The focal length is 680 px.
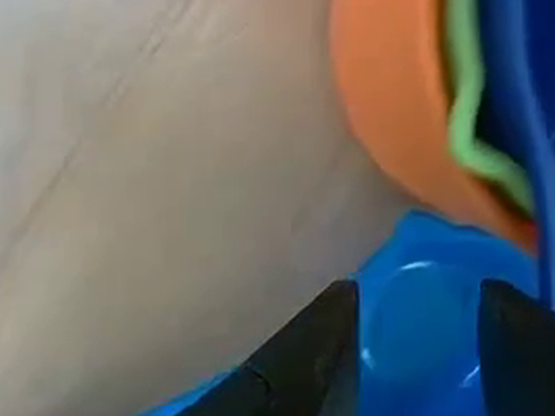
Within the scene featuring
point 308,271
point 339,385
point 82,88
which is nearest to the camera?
point 339,385

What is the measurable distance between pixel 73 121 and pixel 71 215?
1.8 centimetres

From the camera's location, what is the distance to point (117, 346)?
0.14m

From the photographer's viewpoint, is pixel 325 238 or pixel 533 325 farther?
pixel 325 238

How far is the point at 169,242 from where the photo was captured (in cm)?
14.1

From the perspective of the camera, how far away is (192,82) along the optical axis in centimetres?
13.7

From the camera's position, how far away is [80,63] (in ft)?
0.43

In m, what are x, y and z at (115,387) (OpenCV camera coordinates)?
(-0.032, 0.036, 0.142)

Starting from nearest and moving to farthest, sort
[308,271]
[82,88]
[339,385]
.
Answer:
[339,385], [82,88], [308,271]

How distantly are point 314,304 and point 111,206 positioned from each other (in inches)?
2.25

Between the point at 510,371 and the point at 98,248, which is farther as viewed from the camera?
the point at 98,248

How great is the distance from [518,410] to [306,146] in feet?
0.26

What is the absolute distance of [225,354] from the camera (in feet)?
0.49

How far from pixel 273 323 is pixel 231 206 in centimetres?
2.8

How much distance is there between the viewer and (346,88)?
0.461 feet

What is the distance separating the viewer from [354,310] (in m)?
0.09

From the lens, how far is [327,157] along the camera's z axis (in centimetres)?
14.9

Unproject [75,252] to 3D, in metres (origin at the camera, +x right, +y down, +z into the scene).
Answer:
(-0.039, 0.009, 0.136)

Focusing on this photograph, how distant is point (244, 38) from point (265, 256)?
1.83 inches

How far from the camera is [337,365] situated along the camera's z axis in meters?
0.08

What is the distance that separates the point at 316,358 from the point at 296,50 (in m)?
0.08

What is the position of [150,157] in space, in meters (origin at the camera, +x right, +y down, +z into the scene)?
(-0.025, -0.010, 0.137)
